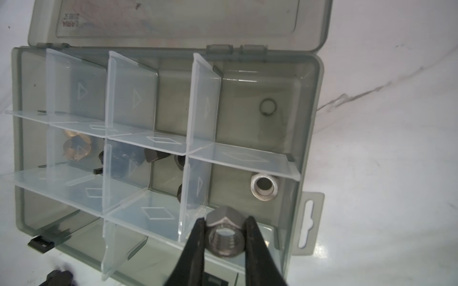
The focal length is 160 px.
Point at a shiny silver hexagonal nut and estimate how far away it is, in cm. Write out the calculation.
Location: (225, 222)
Edges: (206, 230), (244, 232)
Size in the image = √((244 - 206)² + (232 - 230)²) = 38 px
True size ≈ 2.1 cm
Distance = focal length × true size / size in the image = 160 × 2.1 / 38 = 8.8 cm
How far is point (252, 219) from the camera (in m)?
0.09
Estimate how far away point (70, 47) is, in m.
0.15
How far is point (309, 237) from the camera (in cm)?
10.6
